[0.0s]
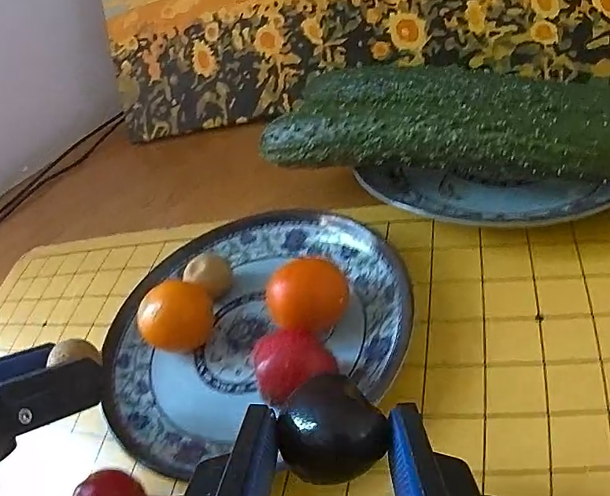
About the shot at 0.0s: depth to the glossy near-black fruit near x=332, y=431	4.2 in
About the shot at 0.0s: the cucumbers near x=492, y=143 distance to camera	8.1 in
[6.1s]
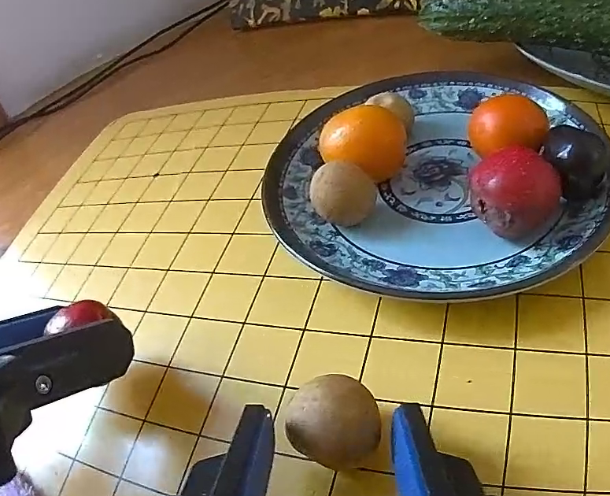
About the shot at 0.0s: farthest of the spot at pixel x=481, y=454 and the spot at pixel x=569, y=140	The spot at pixel x=569, y=140
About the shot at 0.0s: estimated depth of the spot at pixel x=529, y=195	9.1 in
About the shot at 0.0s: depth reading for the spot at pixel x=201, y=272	9.0 in
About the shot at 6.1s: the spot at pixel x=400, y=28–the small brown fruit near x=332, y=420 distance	12.6 in
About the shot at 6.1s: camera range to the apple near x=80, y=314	5.9 in
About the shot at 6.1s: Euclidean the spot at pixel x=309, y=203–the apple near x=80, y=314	4.0 in
